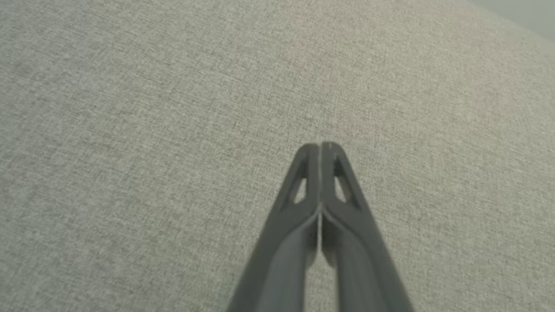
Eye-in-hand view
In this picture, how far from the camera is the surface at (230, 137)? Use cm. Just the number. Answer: 17.9
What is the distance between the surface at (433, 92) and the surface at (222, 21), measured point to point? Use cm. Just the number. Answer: 14.2
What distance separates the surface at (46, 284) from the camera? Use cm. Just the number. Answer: 13.3
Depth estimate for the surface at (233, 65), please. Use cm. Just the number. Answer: 20.5
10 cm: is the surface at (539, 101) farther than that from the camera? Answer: yes
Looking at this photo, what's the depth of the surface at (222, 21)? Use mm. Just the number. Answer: 224
